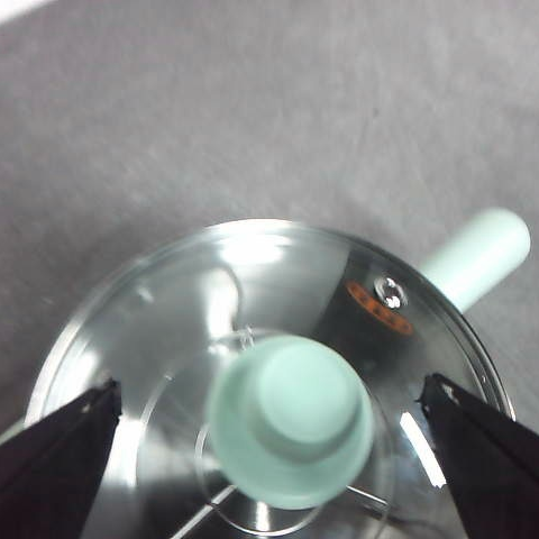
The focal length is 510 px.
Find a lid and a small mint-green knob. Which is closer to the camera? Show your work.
Lid: at (166, 325), depth: about 19.6 cm
Small mint-green knob: at (289, 409), depth: about 13.1 cm
Compare the depths: 13.1 < 19.6
Closer to the camera: small mint-green knob
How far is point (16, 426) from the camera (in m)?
0.24
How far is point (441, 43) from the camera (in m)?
0.49
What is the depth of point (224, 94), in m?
0.43
